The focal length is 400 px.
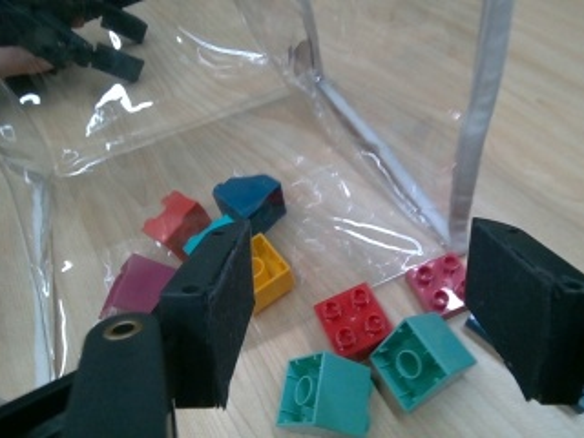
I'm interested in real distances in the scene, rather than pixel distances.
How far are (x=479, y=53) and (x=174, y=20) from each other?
0.406m

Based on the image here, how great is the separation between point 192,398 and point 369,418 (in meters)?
0.141

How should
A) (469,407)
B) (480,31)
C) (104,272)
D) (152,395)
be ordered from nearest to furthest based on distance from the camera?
(152,395) → (480,31) → (469,407) → (104,272)

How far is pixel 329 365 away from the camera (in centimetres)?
17.7

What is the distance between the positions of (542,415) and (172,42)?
0.446 m

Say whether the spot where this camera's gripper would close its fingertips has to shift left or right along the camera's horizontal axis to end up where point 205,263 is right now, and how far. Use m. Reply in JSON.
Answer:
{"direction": "left", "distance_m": 0.036}

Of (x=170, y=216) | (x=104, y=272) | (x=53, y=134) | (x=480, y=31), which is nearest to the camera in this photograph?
(x=480, y=31)

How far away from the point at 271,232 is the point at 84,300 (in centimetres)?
12.0

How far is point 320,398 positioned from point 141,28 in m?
0.412

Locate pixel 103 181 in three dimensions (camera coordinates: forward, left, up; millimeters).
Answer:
(315, 143, 29)

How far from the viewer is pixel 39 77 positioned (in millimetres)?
417

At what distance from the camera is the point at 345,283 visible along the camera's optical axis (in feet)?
0.758

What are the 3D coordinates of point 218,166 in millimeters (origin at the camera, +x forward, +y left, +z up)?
(305, 55, 39)

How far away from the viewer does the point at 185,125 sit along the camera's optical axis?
1.118 ft

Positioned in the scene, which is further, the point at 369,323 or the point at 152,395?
the point at 369,323

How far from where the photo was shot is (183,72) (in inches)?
15.39

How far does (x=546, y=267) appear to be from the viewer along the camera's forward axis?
0.234ft

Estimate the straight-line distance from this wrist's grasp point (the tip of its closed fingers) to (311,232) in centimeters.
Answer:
14.5

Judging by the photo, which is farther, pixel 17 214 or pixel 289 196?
pixel 17 214

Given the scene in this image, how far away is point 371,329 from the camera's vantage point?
190 mm

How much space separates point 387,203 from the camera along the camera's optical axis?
25.9 centimetres

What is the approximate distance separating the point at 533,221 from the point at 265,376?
0.605 ft

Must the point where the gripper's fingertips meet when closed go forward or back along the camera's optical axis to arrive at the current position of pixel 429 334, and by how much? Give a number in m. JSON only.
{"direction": "forward", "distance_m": 0.068}

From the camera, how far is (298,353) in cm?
21.2

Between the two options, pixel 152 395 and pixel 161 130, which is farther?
pixel 161 130

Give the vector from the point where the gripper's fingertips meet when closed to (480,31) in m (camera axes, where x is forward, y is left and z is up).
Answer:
(0.025, -0.049, 0.074)

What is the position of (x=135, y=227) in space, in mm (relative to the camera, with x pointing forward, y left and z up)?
(283, 106, -6)
